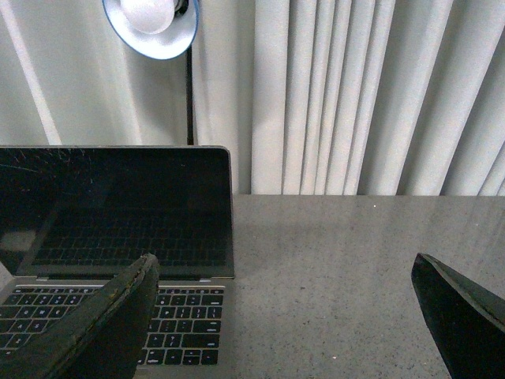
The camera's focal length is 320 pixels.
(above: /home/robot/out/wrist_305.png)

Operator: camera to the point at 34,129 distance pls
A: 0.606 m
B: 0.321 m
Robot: A: 0.606 m
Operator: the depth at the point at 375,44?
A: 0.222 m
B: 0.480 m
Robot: B: 0.480 m
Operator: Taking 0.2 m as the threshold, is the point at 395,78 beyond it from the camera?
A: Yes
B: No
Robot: A: Yes
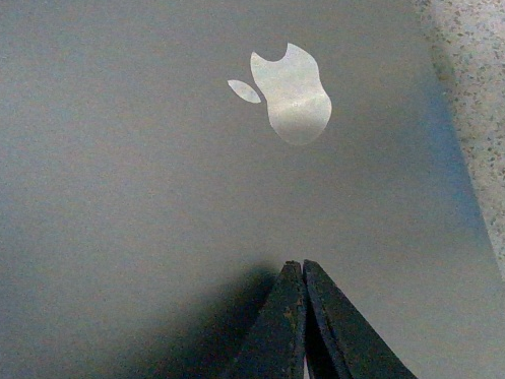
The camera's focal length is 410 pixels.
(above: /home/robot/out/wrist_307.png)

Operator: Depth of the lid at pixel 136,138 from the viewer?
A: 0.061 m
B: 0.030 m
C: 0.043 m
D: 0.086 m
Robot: D: 0.086 m
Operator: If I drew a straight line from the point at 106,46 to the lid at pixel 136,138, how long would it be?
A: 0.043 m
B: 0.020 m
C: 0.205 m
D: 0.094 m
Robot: B: 0.020 m
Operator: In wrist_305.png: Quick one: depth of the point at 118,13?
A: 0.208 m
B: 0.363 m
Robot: B: 0.363 m
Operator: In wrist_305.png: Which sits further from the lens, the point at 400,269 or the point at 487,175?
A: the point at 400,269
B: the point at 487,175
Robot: B: the point at 487,175
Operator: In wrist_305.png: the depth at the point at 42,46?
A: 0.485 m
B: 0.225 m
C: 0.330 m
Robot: A: 0.485 m
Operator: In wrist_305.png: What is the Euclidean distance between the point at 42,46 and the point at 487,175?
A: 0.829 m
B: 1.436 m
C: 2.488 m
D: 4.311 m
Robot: A: 0.829 m
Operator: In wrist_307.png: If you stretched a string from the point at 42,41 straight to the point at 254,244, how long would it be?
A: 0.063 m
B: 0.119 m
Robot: A: 0.063 m
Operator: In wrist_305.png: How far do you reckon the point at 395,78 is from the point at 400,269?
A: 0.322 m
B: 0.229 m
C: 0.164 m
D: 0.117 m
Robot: A: 0.322 m
